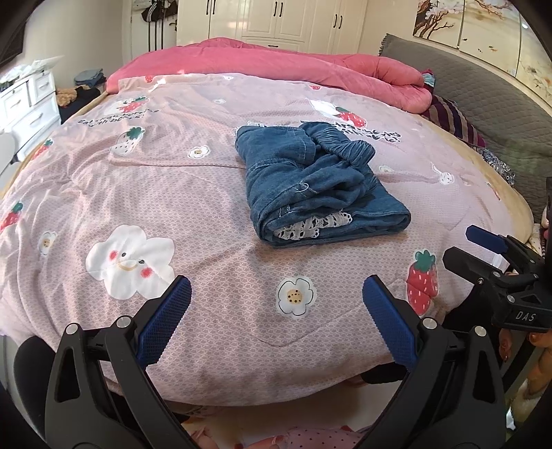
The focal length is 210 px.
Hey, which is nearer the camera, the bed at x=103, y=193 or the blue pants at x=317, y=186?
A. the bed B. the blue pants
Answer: B
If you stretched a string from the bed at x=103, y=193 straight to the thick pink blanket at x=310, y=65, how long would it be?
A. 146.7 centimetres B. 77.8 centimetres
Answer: B
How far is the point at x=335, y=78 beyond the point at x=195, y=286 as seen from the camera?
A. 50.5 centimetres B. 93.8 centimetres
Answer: A
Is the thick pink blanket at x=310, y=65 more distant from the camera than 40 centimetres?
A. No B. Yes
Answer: B
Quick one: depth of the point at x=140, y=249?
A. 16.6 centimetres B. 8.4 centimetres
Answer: A
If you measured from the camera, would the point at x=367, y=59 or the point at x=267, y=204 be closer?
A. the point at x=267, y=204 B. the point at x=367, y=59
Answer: A
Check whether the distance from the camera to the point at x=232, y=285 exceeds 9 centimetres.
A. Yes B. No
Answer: A
